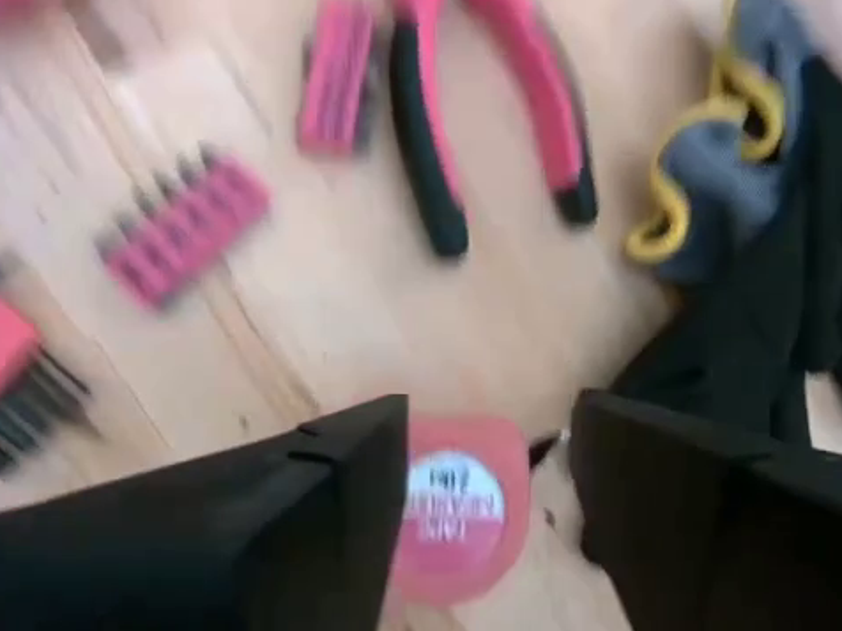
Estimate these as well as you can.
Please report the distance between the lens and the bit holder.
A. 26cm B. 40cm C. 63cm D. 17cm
D
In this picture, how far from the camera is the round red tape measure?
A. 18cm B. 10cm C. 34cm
A
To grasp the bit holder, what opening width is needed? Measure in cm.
3cm
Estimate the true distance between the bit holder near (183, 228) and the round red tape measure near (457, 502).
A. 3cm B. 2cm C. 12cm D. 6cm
C
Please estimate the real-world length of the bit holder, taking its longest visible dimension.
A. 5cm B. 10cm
A
